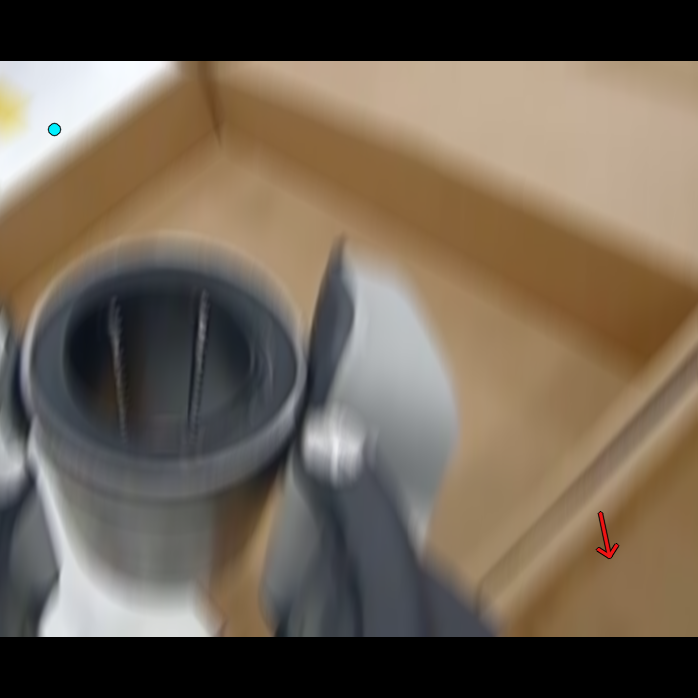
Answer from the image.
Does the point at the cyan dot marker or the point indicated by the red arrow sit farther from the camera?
The point at the cyan dot marker is further away.
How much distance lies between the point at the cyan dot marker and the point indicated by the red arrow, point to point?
Close to 48.3 centimetres.
